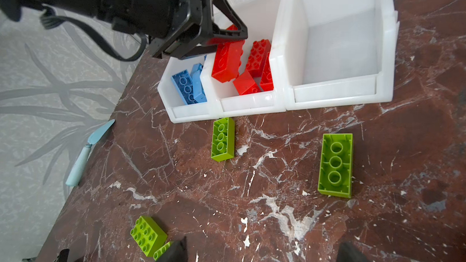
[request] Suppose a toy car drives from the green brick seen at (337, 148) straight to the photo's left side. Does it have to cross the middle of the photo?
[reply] yes
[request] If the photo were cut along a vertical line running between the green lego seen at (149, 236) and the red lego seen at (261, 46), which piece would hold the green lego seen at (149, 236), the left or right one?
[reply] left
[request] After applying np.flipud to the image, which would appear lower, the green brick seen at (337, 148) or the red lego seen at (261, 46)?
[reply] the red lego
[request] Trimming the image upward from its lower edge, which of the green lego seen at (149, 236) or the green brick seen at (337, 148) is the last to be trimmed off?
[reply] the green brick
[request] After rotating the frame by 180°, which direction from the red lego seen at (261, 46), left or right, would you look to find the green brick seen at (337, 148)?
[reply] left
